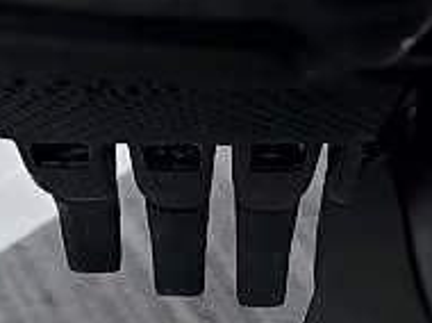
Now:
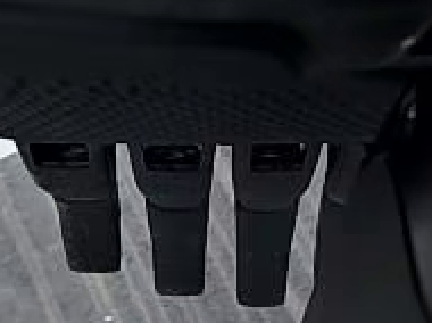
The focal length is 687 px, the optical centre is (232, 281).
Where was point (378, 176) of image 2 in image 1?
on the gripper
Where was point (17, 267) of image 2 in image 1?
out of view
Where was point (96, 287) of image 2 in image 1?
out of view
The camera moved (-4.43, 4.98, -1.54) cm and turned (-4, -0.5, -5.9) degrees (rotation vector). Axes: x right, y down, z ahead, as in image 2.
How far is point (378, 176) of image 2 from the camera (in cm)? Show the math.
Match in image 1: it moves with the camera, so can't triangulate
Depth: about 6.8 cm
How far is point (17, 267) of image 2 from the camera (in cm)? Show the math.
Match in image 1: out of view, so can't triangulate
Depth: about 62.2 cm
